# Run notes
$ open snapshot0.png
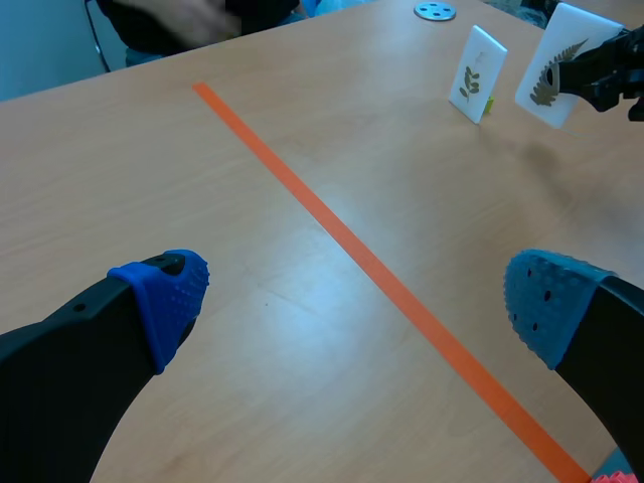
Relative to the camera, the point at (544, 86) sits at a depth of 41.1 cm.
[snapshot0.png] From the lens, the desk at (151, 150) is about 45.0 cm away.
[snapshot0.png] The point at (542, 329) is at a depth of 9.6 cm.
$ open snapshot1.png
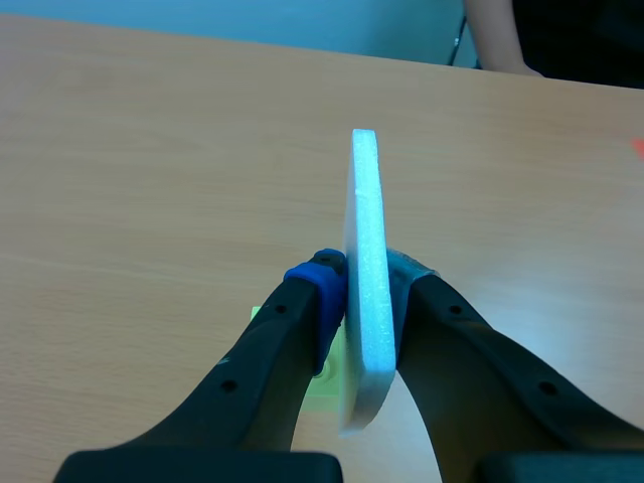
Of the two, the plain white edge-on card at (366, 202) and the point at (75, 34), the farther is the point at (75, 34).
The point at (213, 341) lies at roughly 20.3 cm from the camera.
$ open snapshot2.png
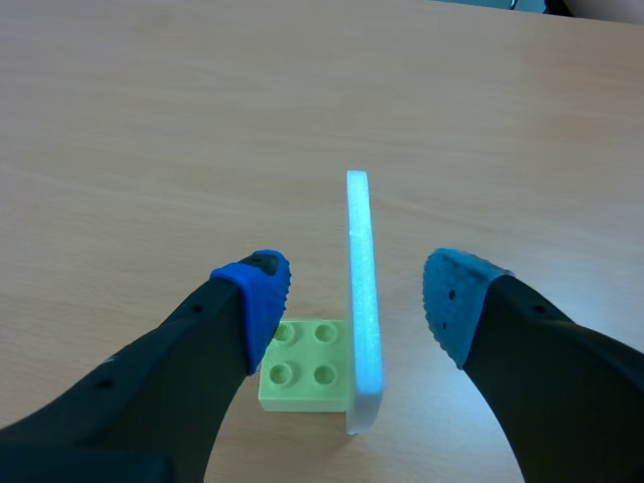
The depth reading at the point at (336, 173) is 23.5 cm.
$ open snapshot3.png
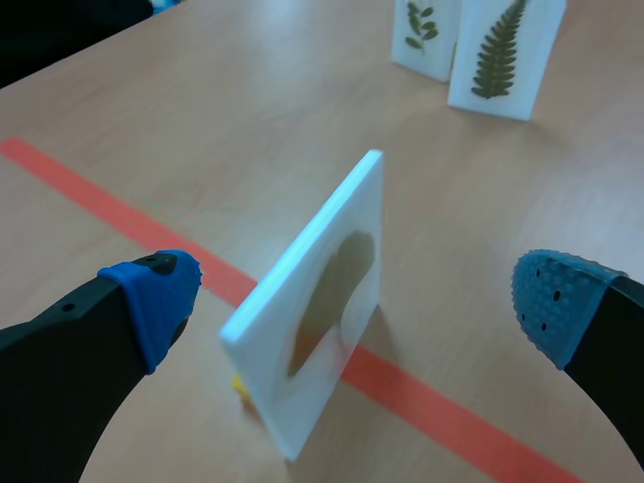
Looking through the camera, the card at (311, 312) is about 12.6 cm away.
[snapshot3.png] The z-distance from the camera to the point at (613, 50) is 35.1 cm.
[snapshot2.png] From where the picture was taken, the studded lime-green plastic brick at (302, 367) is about 14.6 cm away.
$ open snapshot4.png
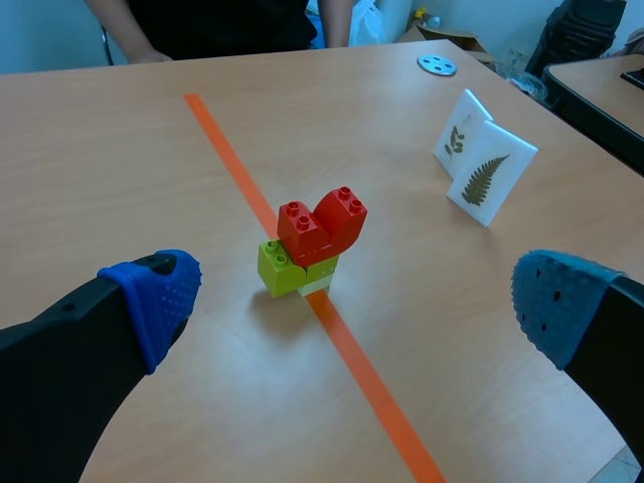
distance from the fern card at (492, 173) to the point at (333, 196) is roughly 23.1 cm
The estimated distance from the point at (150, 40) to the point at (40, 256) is 67.6 cm.
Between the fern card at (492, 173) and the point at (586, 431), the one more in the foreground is the point at (586, 431).
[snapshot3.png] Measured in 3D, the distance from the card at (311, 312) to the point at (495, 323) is 11.6 cm.
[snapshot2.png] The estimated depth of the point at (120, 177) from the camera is 22.7 cm.
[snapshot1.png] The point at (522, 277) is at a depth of 24.2 cm.
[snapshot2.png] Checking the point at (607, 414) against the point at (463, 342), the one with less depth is the point at (607, 414).
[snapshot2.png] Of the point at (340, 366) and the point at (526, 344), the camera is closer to the point at (526, 344).
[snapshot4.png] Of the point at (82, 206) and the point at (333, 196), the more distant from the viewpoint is the point at (82, 206).
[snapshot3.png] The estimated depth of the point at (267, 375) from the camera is 11.2 cm.
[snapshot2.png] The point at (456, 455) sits 15.1 cm from the camera.
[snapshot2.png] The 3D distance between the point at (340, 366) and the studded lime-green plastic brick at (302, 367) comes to 1.4 cm.
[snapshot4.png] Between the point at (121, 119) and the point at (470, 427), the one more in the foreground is the point at (470, 427).
